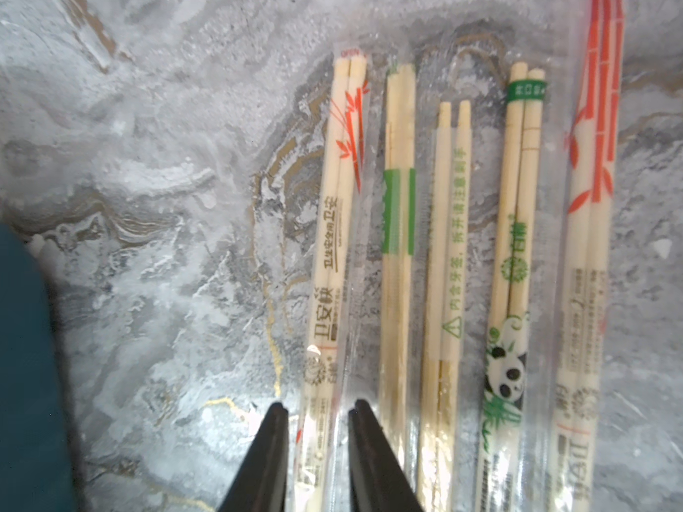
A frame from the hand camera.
<question>How far left or right should I steer the arm to line up with the panda?
(A) right by 0.061 meters
(B) left by 0.061 meters</question>
<answer>(A)</answer>
